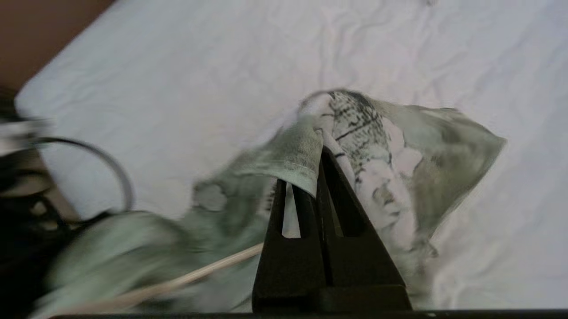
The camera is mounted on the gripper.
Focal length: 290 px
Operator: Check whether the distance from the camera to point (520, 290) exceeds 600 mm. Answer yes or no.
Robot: No.
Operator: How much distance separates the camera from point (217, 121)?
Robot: 618 mm.
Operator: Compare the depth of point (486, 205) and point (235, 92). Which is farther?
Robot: Point (235, 92).
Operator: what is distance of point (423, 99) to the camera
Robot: 541 mm.
